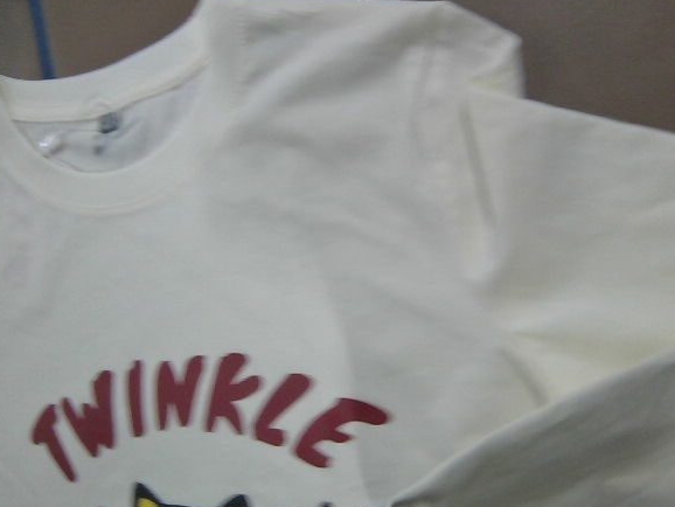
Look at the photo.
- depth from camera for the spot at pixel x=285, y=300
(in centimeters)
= 29.5
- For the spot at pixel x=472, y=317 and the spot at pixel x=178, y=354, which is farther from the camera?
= spot at pixel x=178, y=354
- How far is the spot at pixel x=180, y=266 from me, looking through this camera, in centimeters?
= 31.7
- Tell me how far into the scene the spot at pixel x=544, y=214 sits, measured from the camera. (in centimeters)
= 24.5
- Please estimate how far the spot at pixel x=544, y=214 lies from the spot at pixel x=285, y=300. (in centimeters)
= 14.0
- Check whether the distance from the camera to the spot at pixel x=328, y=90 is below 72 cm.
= yes
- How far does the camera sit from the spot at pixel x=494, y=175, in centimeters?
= 25.3
